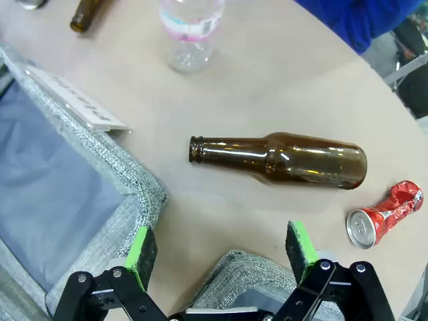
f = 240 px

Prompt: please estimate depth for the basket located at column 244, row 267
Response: Depth: 23.5 cm.

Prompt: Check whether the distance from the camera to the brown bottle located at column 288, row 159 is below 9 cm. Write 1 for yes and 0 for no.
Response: 0

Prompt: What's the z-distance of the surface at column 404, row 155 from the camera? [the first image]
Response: Estimated at 30.9 cm.

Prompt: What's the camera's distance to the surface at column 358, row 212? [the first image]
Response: 25.2 cm or so.

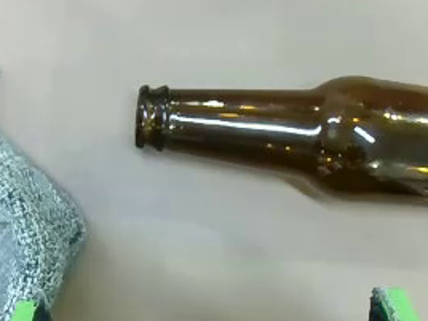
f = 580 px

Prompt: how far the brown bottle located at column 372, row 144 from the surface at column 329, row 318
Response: roughly 8.8 cm

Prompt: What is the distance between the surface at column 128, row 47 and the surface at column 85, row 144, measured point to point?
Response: About 4.9 cm, straight-line.

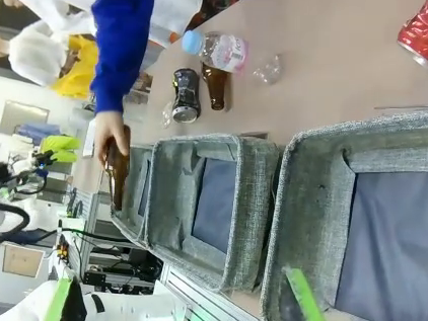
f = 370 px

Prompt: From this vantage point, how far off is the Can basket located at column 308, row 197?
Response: It's roughly 43.0 cm from the lens.

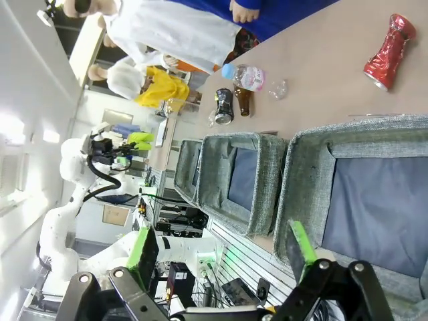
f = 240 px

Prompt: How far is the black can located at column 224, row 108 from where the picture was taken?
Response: About 82.5 cm from the camera.

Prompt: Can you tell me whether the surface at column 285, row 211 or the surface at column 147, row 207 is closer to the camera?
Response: It looks like the surface at column 285, row 211 is nearer.

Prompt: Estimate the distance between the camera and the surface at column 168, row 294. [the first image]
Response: 23.4 cm, roughly.

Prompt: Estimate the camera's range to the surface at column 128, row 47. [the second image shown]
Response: Estimated at 26.1 cm.

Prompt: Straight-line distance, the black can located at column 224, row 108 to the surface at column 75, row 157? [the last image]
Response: Straight line: 57.3 cm.

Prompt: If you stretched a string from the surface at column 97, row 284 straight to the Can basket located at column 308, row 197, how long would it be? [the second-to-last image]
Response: The distance is about 218.8 cm.

